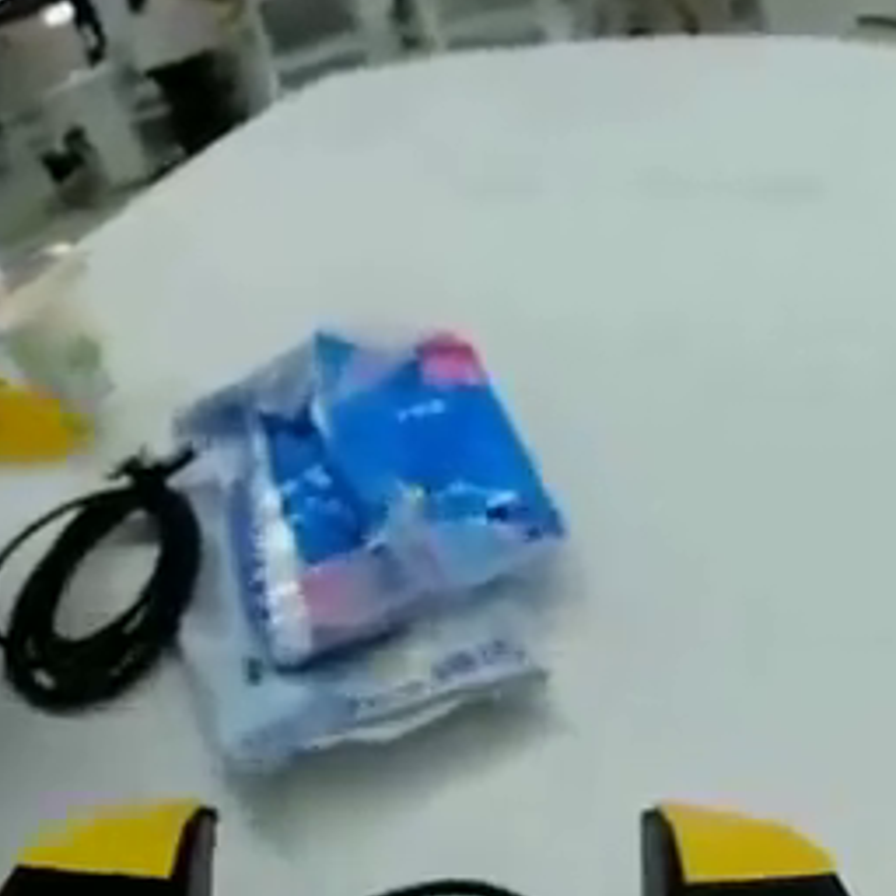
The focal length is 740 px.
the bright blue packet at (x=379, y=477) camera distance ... 26.0 cm.
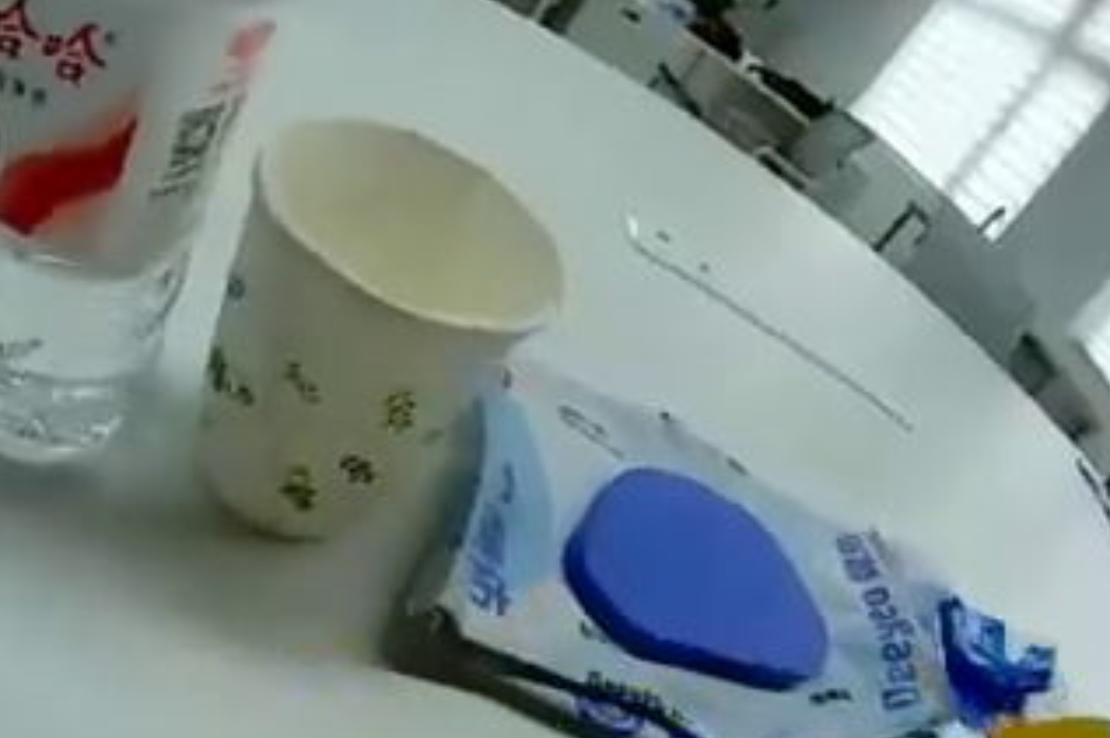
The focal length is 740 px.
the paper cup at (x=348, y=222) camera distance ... 15.8 cm.
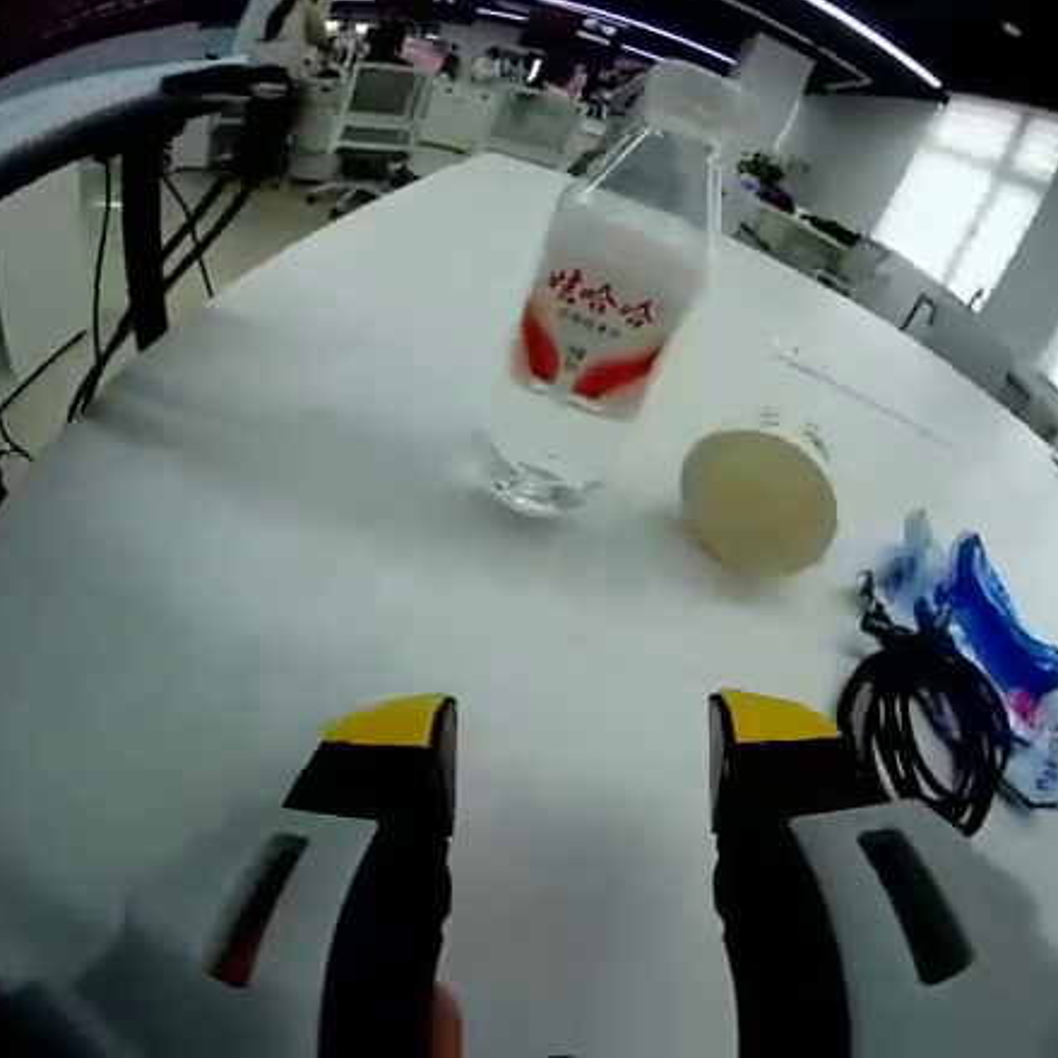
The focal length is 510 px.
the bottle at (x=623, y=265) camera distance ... 13.8 cm.
